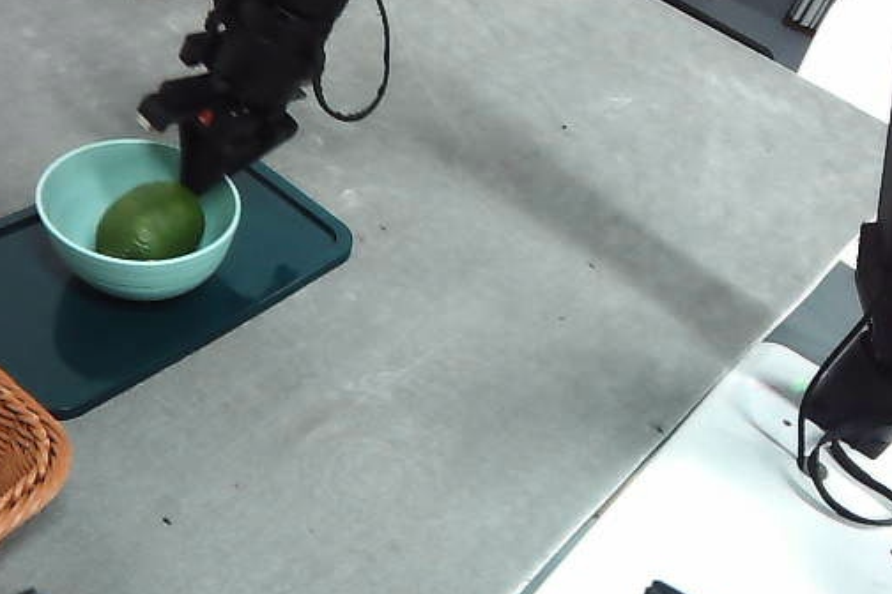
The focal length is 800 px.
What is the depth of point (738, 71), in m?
0.891
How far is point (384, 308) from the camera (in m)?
0.554
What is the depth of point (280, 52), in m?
0.462
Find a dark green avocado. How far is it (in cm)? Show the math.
Location: (149, 221)
Opposite edges: (99, 220), (204, 220)
Apparent size = 204 - 99 = 105 px
Actual size ≈ 6.3 cm
Distance from the camera = focal length × actual size / apparent size = 800 × 6.3 / 105 = 48.0 cm
